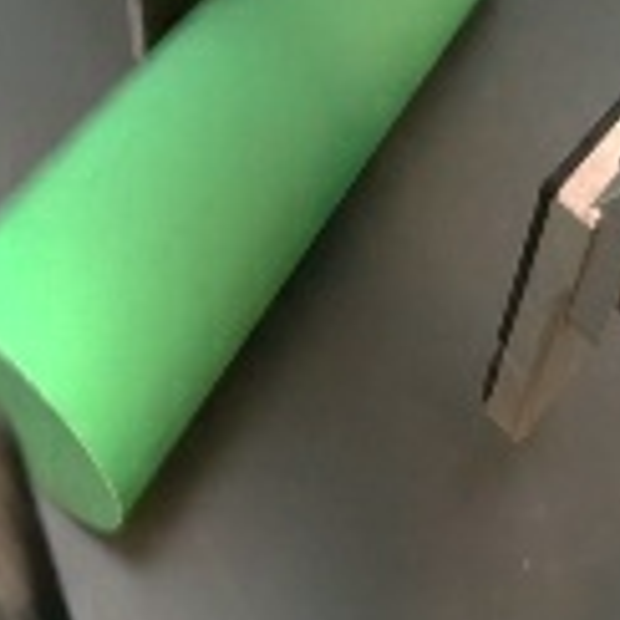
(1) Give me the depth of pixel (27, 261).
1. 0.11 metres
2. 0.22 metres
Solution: 1
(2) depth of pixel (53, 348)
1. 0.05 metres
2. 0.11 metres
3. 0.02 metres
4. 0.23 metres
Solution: 2
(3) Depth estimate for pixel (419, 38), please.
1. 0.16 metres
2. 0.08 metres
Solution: 1
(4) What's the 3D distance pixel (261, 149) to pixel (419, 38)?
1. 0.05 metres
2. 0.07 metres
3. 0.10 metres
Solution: 1
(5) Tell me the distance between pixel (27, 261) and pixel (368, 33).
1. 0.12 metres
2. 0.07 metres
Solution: 2
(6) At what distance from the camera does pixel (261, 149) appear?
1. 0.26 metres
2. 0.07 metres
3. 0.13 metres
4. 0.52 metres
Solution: 3
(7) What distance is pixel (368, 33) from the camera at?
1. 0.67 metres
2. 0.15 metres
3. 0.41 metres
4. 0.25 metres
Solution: 2
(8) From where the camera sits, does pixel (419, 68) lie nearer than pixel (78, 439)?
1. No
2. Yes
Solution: 1
